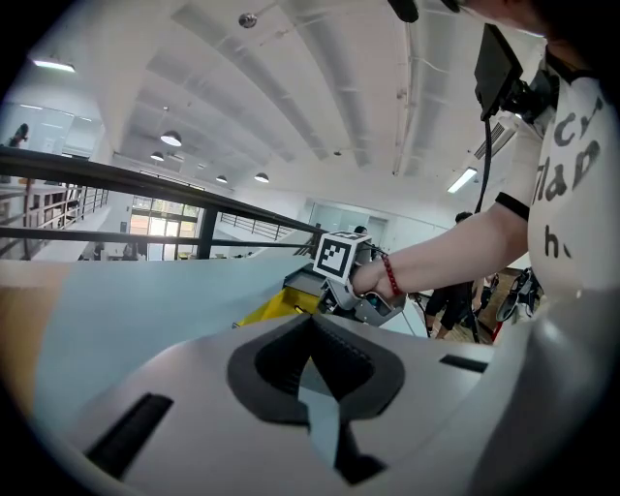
Q: Less than 8.1 m from the camera: is that where the spot at pixel (418, 168) is? (Y/N)
A: Y
Q: If you measured straight from the spot at pixel (330, 254) to the spot at pixel (371, 190) with a ruler, what would you get? Tell me briefly.
A: Roughly 5.1 m in a straight line.
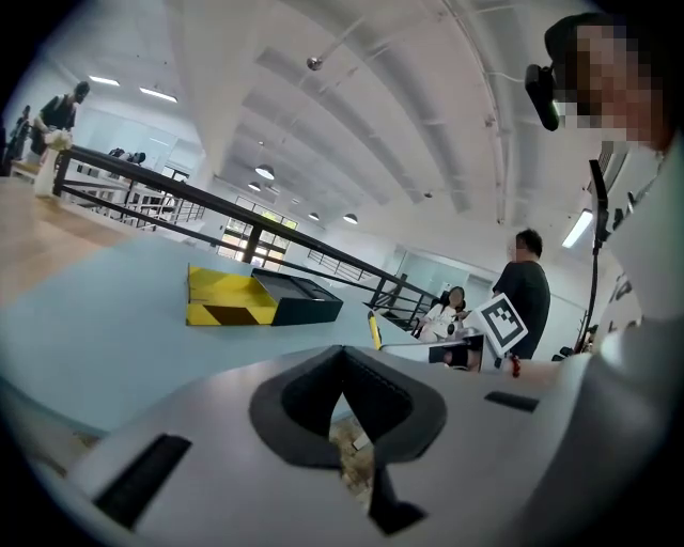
Q: Less than 2 m from the camera: is that where the spot at pixel (465, 192) is? (Y/N)
A: N
Q: If you measured straight from the spot at pixel (438, 151) to the spot at pixel (437, 243) with a ruler, what would you get? Tell me briefly.
A: Roughly 2.6 m in a straight line.
